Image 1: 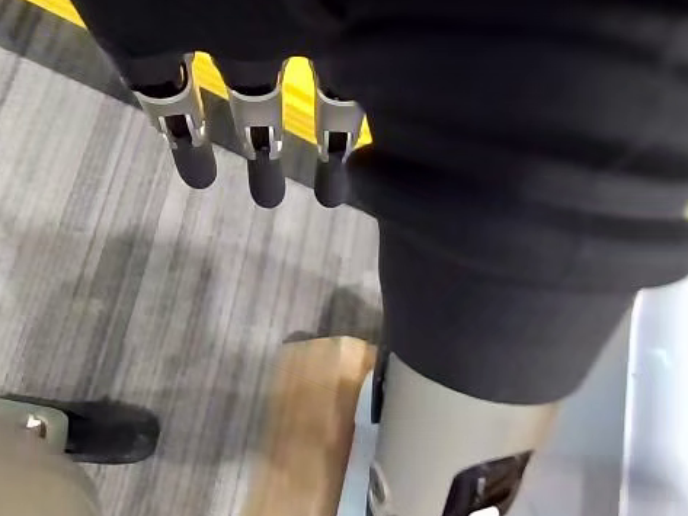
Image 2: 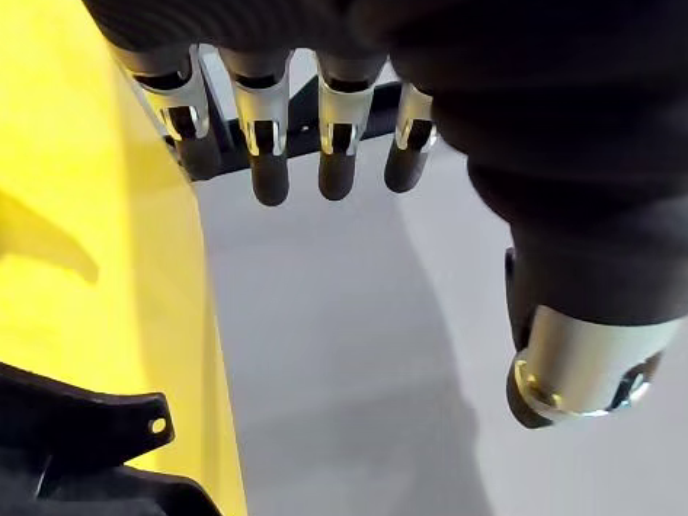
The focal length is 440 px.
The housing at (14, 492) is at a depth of 94 mm.
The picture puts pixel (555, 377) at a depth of 76 mm.
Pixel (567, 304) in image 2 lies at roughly 66 mm from the camera.
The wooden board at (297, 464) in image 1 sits 593 mm from the camera.
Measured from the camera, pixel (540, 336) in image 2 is 74 mm away.
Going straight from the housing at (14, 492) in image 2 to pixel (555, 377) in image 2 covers 112 mm.
